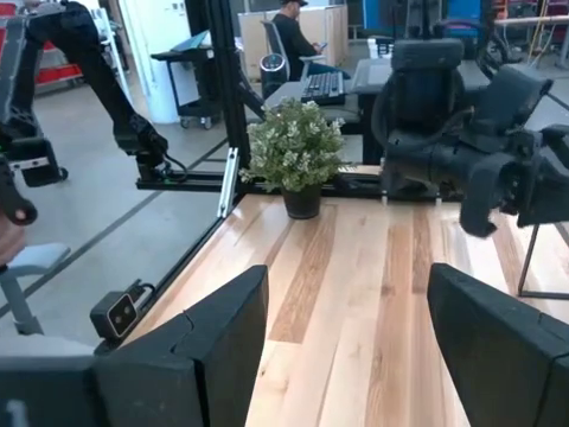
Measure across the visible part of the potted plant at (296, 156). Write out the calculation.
Physical span ≈ 17.5 cm
Edge pixels: (248, 131), (332, 175)
Apparent span = √((332 − 248)² + (175 − 131)²) = 95 px
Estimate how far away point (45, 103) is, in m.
5.237
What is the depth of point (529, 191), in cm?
28.2
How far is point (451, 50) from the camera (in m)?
0.318
